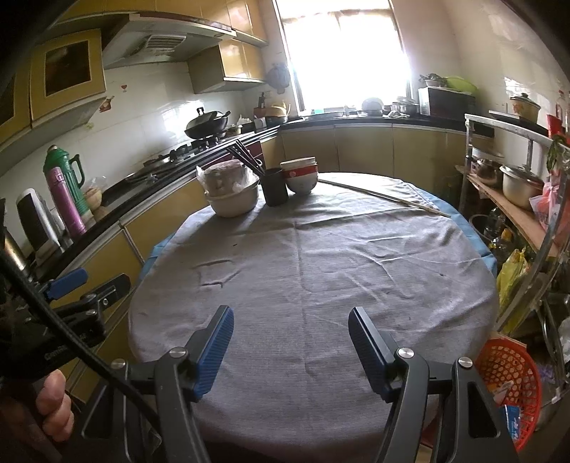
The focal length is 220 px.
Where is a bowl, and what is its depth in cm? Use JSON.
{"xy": [232, 204], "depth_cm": 61.2}
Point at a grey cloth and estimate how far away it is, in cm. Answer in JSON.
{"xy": [291, 394], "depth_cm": 22.4}
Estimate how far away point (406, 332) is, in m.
0.257
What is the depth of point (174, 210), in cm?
74.2
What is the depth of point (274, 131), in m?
1.473
